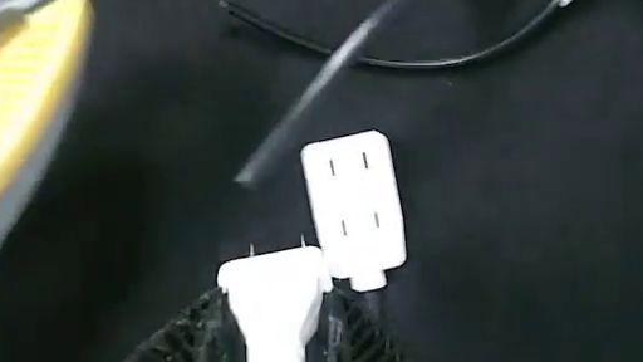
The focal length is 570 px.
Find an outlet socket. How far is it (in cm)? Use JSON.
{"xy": [353, 202], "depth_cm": 20.4}
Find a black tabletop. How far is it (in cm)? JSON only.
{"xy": [569, 356], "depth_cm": 23.4}
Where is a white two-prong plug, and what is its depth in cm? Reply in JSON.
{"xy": [274, 317], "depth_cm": 12.5}
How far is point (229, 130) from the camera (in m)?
0.21
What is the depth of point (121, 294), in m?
0.22
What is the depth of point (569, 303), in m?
0.23
